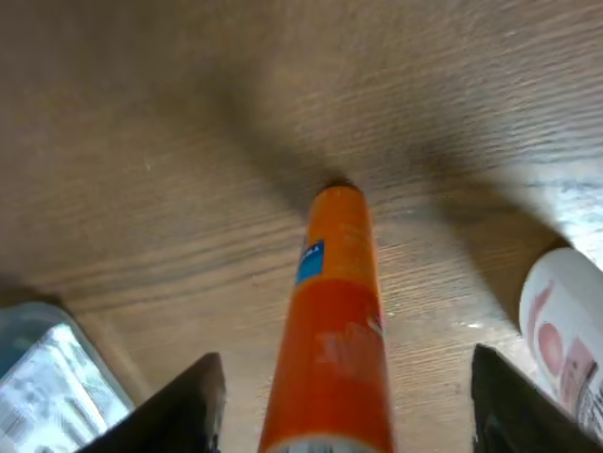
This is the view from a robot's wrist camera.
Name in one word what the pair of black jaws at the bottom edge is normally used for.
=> Grasping
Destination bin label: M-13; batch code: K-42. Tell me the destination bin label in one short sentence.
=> The destination bin label is M-13.
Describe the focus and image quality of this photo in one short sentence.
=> The photo is soft and somewhat blurry, with little fine detail.
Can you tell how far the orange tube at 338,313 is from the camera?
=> About 10.1 centimetres.
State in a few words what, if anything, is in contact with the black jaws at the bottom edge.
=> Nothing, as far as visible
